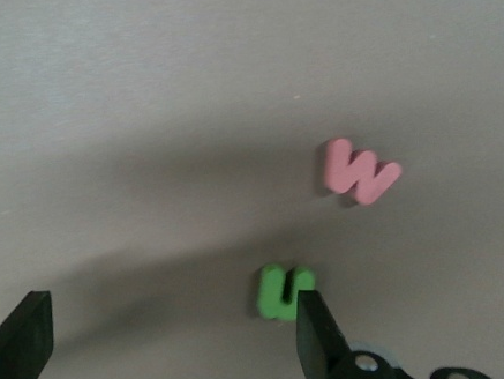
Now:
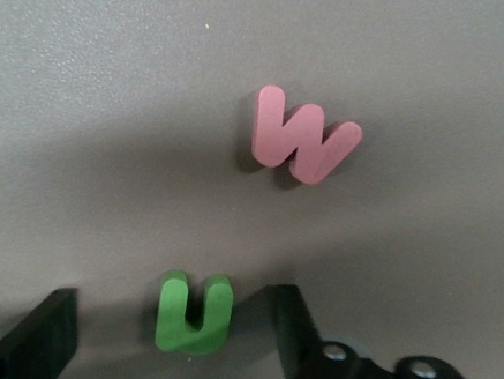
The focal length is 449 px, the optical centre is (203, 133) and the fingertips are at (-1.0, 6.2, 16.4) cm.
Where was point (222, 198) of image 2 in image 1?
[304, 214]
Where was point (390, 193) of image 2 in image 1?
[419, 210]
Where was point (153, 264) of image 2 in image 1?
[257, 259]
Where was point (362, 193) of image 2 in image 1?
[400, 210]
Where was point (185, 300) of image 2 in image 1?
[281, 283]
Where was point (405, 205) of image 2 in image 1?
[435, 222]
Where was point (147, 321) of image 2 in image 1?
[251, 298]
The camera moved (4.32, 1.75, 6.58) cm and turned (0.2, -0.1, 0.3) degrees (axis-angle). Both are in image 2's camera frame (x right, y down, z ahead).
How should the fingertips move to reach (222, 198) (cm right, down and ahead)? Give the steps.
Same point in image 1: (304, 214)
Lens distortion: small
Corrected for the turn = (304, 214) rotated by (-0.2, 0.1, -0.3) degrees = (305, 215)
Parallax in x = 305 - 222 = 83 px
Pixels from centre = 305 - 203 = 102 px
Depth = (focal length * move right - pixels from centre * move ahead) / parallax = (449 * 4.32 - 102 * 6.58) / 83 = (1939.68 - 671.16) / 83 = 1268.52 / 83 = 15.3 cm
Right of the camera = (x - centre x) * depth / focal length = (222 - 203) * 15.3 / 449 = 0.6 cm
Down from the camera = (y - centre y) * depth / focal length = (198 - 133) * 15.3 / 449 = 2.2 cm
From the fingertips = (right, down, depth) - fingertips = (0.6, 2.2, 15.3) - (-1.0, 6.2, 16.4) = (1.6, -4.0, -1.1) cm
Between the fingers? no
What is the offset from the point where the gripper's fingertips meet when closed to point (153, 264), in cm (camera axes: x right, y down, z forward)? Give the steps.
Same point in image 1: (257, 259)
Lens distortion: small
Corrected for the turn = (257, 259) rotated by (-0.2, 0.1, -0.3) degrees = (259, 260)
Parallax in x = 259 - 153 = 106 px
Pixels from centre = 259 - 203 = 56 px
Depth = (focal length * move right - pixels from centre * move ahead) / parallax = (449 * 4.32 - 56 * 6.58) / 106 = (1939.68 - 368.48) / 106 = 1571.2 / 106 = 14.8 cm
Right of the camera = (x - centre x) * depth / focal length = (153 - 203) * 14.8 / 449 = -1.6 cm
Down from the camera = (y - centre y) * depth / focal length = (264 - 133) * 14.8 / 449 = 4.3 cm
From the fingertips = (right, down, depth) - fingertips = (-1.6, 4.3, 14.8) - (-1.0, 6.2, 16.4) = (-0.6, -1.9, -1.6) cm
Between the fingers? no
